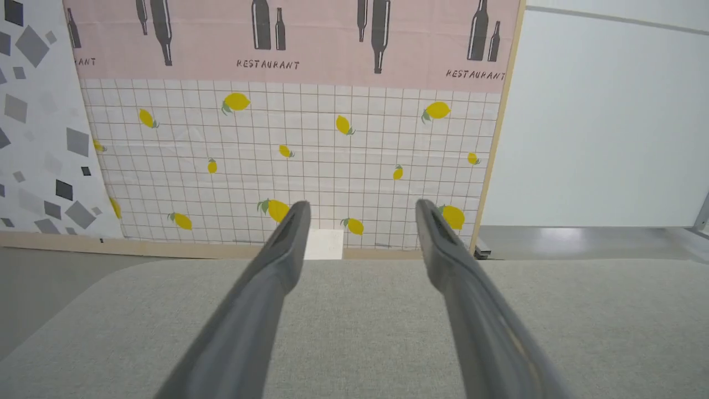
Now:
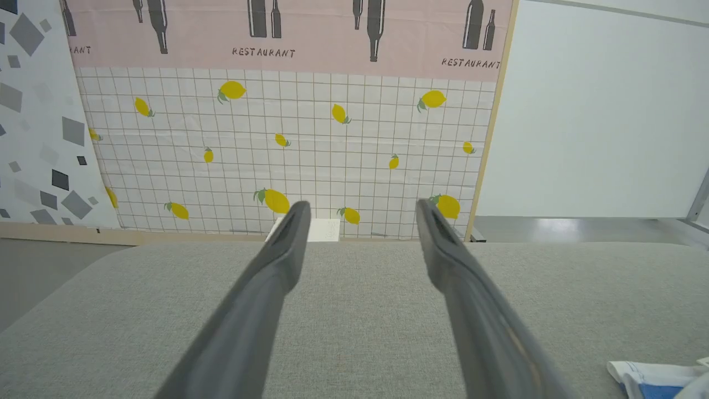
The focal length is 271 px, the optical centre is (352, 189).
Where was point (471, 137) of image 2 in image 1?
[475, 148]
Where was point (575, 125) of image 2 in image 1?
[581, 134]
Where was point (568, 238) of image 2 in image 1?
[573, 247]
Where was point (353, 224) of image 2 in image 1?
[357, 235]
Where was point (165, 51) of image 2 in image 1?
[169, 63]
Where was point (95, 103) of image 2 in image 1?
[100, 115]
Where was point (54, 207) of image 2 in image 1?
[58, 217]
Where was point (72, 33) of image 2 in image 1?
[77, 45]
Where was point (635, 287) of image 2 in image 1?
[646, 311]
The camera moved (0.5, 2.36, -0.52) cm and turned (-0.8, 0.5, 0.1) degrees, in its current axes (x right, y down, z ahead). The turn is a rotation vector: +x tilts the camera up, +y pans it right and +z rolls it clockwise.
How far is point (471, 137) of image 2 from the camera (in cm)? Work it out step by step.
Match in image 1: (475, 148)
Lens distortion: small
Corrected for the turn = (475, 148) rotated by (0.8, -0.5, -0.1) degrees = (472, 144)
Disparity in y = 144 - 137 = 7 px, too small to triangulate
Depth by eye ≈ 84.2 cm
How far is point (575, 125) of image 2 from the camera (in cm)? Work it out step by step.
Match in image 1: (581, 134)
Lens distortion: too large to triangulate
Depth by eye ≈ 101.9 cm
